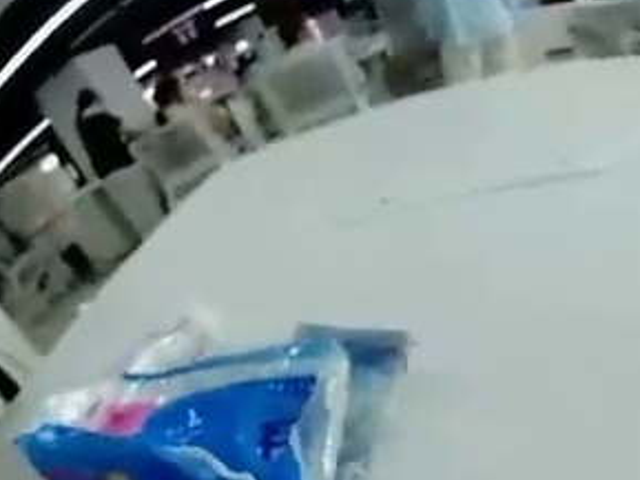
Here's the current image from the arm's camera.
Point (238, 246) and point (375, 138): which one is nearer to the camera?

point (238, 246)

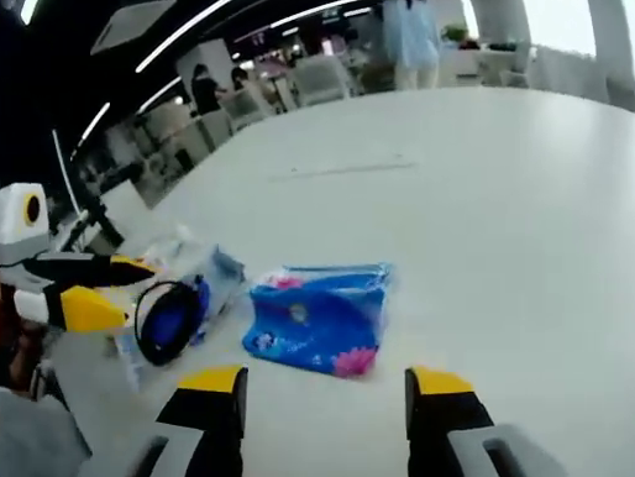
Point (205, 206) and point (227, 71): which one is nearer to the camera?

point (205, 206)

